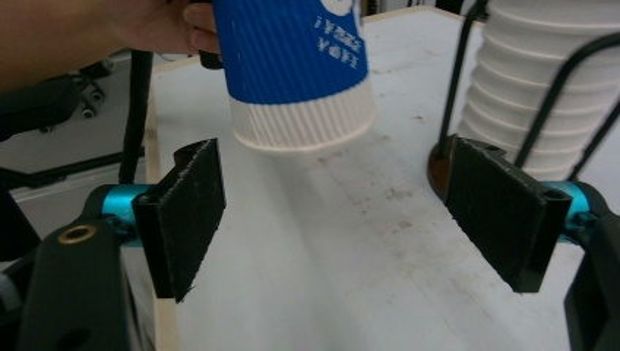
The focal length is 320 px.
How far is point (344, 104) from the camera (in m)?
0.13
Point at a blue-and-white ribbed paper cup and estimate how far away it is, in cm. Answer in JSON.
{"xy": [291, 40], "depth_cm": 11.7}
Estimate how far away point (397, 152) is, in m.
0.29
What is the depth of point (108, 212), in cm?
7.7
